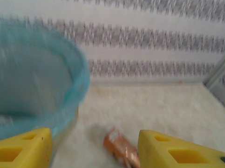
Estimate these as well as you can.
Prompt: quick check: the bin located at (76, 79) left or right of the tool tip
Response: left

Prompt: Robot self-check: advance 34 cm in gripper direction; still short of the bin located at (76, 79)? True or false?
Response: False

